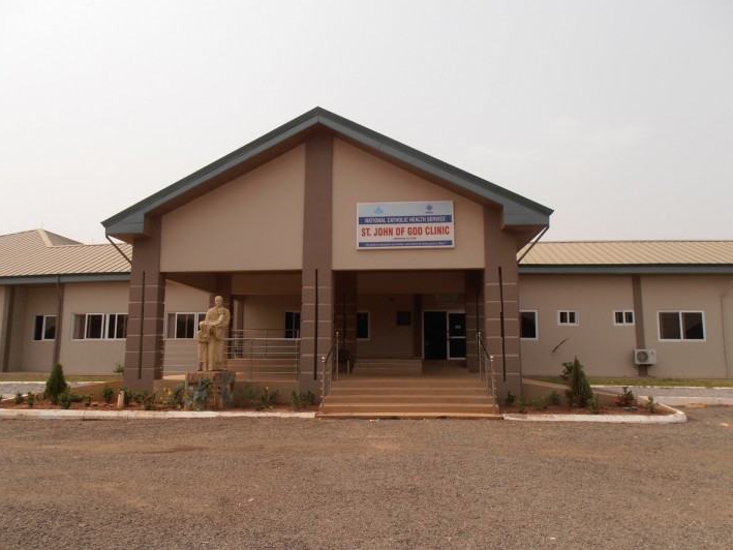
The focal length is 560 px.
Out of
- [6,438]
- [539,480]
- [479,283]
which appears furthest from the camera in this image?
[479,283]

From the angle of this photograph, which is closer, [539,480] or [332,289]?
[539,480]

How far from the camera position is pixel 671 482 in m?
6.72

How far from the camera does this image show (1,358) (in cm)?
2083

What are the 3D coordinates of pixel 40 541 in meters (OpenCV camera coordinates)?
(-2.78, 2.28, 4.80)

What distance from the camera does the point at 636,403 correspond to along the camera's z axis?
1227cm

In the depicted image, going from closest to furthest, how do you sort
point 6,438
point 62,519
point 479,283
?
point 62,519 < point 6,438 < point 479,283

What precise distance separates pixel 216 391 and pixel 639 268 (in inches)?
569

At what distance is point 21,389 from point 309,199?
34.2 feet

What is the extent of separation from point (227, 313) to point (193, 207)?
9.90 feet

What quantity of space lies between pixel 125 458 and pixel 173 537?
11.1 feet

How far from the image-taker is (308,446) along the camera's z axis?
859cm

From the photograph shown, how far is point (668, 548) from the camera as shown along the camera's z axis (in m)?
4.71

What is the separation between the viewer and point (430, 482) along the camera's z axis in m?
6.57

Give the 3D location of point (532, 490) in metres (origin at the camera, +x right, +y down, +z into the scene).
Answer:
(1.86, 2.41, 6.29)

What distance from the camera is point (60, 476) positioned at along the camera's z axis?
6.86 meters

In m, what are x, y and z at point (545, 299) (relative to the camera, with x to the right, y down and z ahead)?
(6.23, 0.84, 19.61)

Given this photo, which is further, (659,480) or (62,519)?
(659,480)

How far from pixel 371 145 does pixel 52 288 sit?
15.3 meters

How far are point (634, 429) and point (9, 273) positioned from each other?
2146cm

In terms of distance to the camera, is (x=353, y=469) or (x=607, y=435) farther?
(x=607, y=435)

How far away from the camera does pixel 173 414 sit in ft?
38.3

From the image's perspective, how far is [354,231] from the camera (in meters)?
13.5
